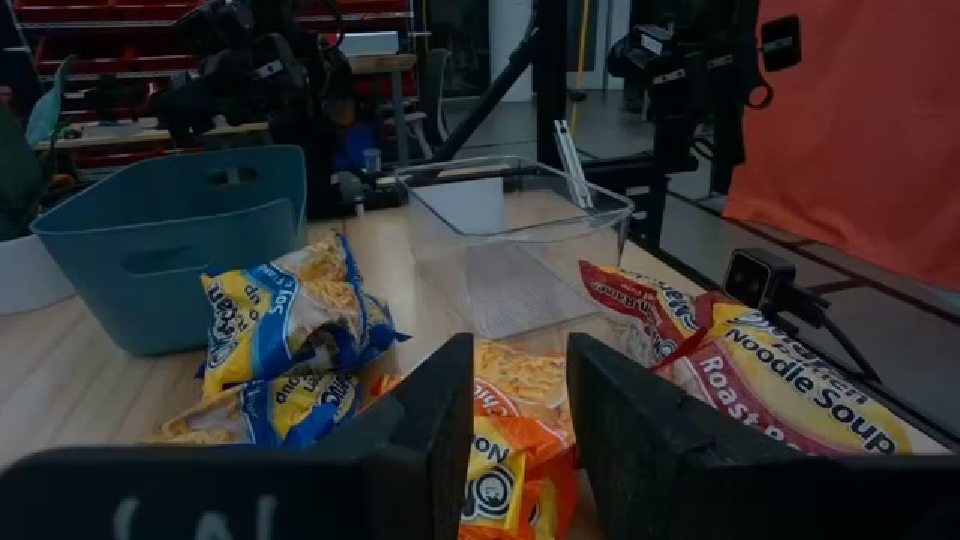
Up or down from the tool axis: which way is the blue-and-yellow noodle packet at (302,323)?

Down

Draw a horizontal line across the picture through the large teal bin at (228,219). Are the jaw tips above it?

No

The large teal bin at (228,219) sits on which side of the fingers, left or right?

Left

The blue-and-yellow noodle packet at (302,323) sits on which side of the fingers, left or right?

Left

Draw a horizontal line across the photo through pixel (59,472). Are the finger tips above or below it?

Above

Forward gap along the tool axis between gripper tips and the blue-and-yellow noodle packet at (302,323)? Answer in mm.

161 millimetres

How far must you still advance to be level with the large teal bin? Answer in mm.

259 millimetres

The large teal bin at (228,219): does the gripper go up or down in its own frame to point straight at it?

Down

